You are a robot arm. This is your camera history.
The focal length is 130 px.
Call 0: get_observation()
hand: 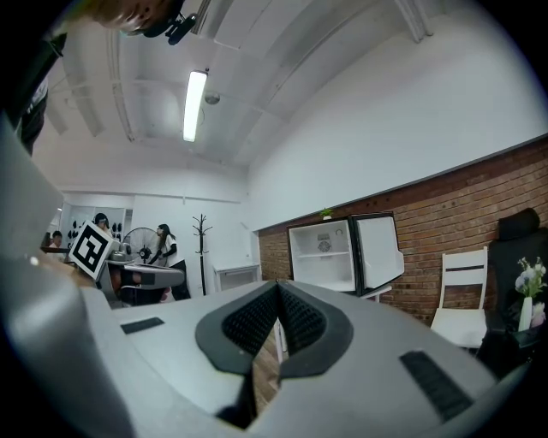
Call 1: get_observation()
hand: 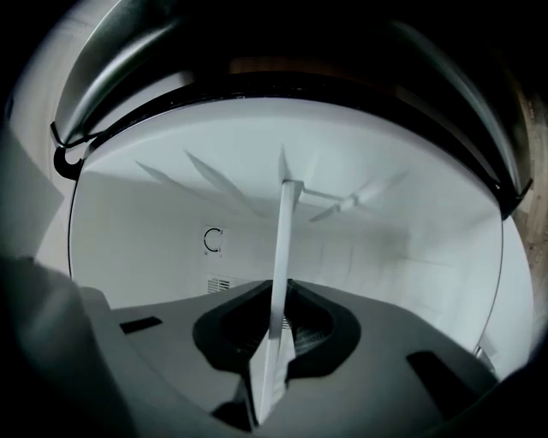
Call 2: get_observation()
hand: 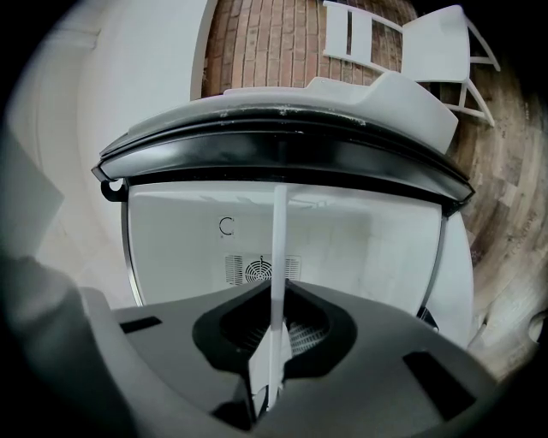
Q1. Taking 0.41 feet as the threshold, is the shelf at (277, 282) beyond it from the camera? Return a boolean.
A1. false

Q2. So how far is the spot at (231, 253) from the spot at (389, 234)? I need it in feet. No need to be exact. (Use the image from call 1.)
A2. 1 foot

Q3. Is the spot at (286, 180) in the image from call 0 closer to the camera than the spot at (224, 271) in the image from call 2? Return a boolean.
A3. false

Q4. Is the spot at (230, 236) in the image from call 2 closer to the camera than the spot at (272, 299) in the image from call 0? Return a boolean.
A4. false

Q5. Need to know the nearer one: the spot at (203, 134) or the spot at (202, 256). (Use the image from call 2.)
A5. the spot at (203, 134)

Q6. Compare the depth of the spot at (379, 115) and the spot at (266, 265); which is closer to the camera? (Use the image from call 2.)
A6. the spot at (379, 115)

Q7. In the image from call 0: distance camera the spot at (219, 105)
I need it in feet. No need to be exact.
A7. 5 feet

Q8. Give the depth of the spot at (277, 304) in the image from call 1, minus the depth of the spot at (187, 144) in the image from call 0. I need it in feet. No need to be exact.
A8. -7 feet

